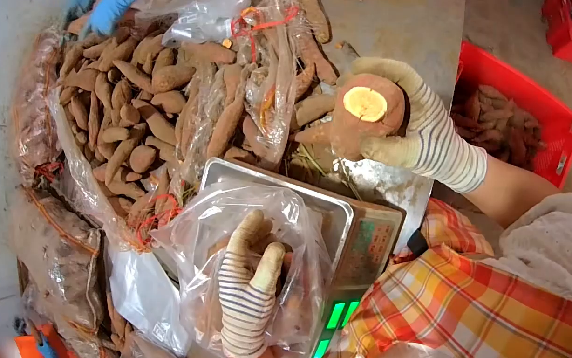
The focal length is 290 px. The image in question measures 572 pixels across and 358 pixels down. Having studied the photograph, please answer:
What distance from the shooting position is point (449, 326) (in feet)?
0.57

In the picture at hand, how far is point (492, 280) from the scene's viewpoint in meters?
0.17

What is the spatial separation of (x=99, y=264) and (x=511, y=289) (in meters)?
1.01

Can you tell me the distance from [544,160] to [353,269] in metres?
1.02

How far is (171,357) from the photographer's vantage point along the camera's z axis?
2.027 ft

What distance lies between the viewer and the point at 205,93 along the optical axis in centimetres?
55.1

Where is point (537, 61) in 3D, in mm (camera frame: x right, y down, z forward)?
(1260, -592, 930)

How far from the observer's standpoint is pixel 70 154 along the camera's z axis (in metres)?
0.64

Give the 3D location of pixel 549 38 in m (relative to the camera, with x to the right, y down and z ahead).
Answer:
(1.283, -0.696, 0.823)

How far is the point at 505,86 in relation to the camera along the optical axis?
0.82m

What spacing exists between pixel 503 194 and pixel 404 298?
150 mm

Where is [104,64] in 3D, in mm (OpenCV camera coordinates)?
(-478, -282, 585)

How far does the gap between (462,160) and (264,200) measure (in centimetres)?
22.4

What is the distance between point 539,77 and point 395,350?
1530 millimetres

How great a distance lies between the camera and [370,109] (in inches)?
7.64

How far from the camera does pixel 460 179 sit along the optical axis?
0.24 metres

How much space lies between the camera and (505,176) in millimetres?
230
